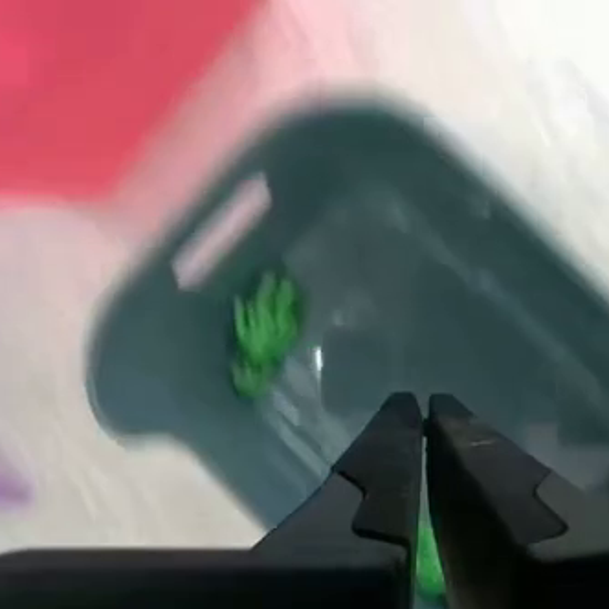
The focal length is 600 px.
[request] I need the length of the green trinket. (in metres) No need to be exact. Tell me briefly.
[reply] Along its longest axis, the green trinket measures 0.04 metres.
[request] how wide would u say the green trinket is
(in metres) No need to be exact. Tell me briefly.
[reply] The width of the green trinket is 0.02 metres.
